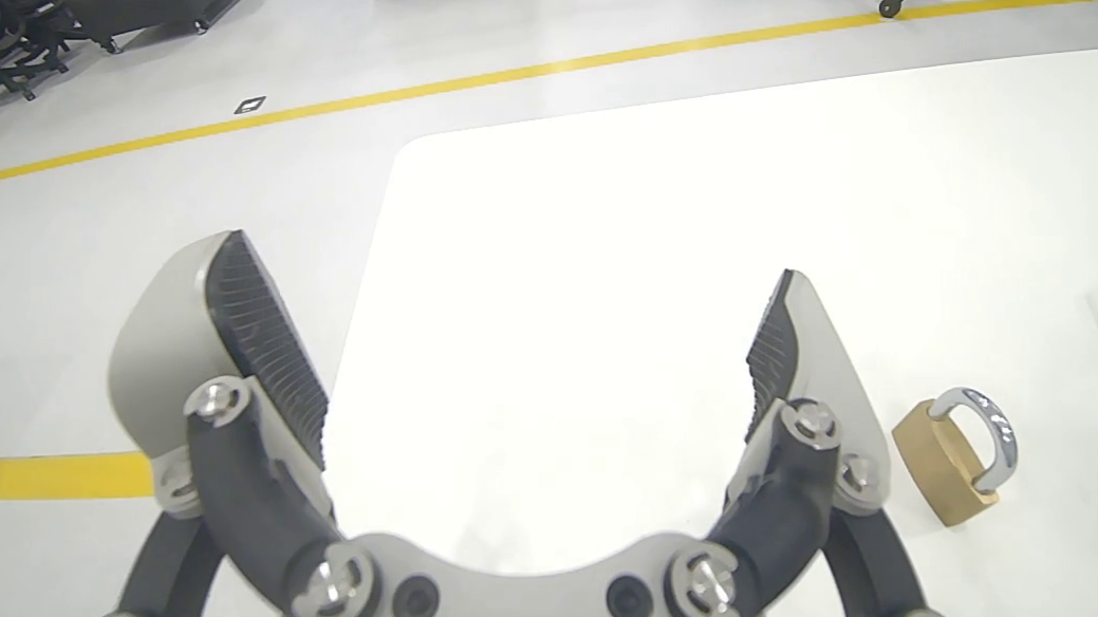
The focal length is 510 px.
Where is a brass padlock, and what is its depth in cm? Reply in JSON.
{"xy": [947, 471], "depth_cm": 20.0}
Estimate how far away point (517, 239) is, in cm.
36.7
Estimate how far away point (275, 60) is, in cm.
249.8
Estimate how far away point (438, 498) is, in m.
0.255
